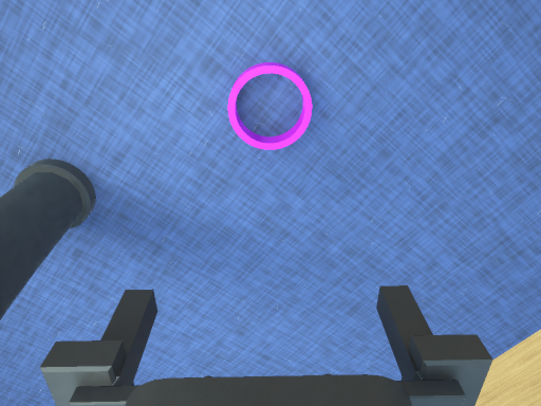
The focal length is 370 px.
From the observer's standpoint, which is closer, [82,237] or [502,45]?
[502,45]

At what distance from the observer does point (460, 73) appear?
16.28 inches

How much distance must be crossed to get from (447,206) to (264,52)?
0.306 m

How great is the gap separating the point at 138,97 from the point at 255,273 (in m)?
0.279

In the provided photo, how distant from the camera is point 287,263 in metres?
0.531

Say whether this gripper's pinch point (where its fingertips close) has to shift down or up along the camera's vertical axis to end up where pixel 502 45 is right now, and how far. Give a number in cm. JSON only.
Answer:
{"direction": "up", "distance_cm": 20.7}

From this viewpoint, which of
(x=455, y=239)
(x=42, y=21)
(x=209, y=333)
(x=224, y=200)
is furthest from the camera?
(x=209, y=333)

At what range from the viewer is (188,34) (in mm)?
390

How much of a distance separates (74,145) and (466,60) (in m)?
0.457

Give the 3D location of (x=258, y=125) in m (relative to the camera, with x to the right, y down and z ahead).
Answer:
(-0.014, -0.091, 0.436)

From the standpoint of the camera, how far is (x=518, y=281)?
0.554m

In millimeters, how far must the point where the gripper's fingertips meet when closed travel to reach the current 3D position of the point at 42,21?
394

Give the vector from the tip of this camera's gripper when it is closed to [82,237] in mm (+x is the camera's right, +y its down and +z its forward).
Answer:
(-252, 8, 349)

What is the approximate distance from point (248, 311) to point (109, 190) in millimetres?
268

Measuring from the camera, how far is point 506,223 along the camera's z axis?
50.6 cm

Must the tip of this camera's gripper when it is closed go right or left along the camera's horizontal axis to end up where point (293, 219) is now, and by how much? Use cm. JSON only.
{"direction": "right", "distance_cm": 3.2}

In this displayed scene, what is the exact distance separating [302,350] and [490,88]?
0.463 m

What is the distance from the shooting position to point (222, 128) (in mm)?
437

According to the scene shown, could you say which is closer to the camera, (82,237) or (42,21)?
(42,21)

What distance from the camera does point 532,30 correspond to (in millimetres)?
394

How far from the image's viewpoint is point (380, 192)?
18.93 inches

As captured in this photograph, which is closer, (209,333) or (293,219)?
(293,219)

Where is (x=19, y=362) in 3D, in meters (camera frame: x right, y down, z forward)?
(-0.413, 0.262, 0.614)

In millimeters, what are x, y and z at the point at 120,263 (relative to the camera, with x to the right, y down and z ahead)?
(-211, 86, 526)

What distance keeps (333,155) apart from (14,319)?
53.8 centimetres

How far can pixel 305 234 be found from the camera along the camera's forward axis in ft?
1.667

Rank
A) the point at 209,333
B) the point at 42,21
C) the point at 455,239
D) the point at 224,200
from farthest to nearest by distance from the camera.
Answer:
the point at 209,333 → the point at 455,239 → the point at 224,200 → the point at 42,21
